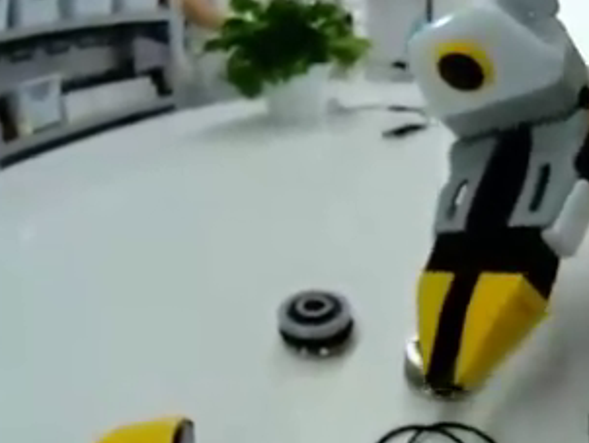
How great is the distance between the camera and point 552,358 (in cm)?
18.7

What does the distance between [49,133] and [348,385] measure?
2.286 metres

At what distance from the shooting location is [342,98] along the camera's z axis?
4.049 feet

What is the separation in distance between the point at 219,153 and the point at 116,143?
1.243 ft

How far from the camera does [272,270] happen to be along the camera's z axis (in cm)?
31.3

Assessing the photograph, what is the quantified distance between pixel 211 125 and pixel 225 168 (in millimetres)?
430

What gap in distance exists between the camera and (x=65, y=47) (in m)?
2.276

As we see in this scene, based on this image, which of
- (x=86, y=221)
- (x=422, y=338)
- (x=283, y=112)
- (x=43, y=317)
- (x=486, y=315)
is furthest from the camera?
(x=283, y=112)

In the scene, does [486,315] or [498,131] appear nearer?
[486,315]

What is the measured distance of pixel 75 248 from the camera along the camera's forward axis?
1.254ft

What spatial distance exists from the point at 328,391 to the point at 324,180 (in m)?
0.338

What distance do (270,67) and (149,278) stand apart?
0.623m

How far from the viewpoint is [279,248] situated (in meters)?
0.346

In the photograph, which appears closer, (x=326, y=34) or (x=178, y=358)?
(x=178, y=358)

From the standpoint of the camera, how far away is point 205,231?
39.3 cm

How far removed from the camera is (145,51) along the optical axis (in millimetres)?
2711

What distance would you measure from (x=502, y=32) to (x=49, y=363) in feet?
1.014

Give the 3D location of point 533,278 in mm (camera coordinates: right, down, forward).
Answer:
(91, 22, 139)

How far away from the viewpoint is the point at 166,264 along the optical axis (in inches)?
13.25

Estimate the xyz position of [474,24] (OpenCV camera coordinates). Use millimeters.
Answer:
(73, -86, 151)

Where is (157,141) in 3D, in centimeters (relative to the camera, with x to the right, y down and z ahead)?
(-30.8, -17.2, 87.0)

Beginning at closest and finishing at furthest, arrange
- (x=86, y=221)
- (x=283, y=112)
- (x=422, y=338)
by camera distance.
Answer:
(x=422, y=338) < (x=86, y=221) < (x=283, y=112)

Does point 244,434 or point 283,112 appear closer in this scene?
point 244,434
